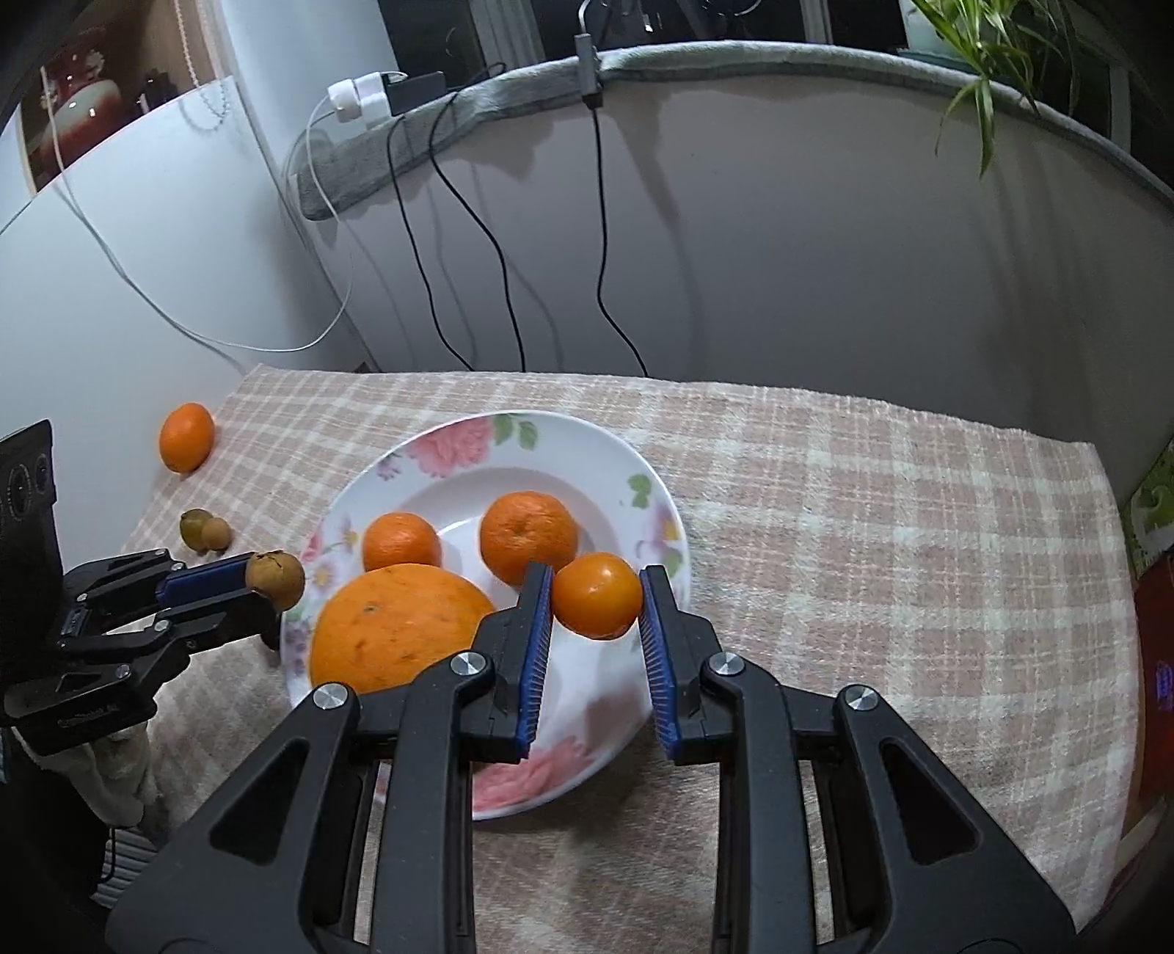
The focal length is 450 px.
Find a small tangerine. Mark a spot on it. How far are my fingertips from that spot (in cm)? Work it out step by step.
Where the fingertips would meet: pixel (594, 588), depth: about 12.9 cm
Small tangerine: pixel (596, 595), depth: about 10.4 cm
Ahead = object depth - fingertip depth = 10.4 - 12.9 = -2.5 cm
Right of the fingertips: about 0.0 cm
Down from the fingertips: about -0.5 cm
Straight-line distance = sqrt(ahead^2 + right^2 + down^2) = sqrt((-2.5)^2 + 0.0^2 + (-0.5)^2) = 2.5 cm
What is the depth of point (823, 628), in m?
0.151
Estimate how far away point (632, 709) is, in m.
0.120
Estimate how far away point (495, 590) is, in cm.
18.8
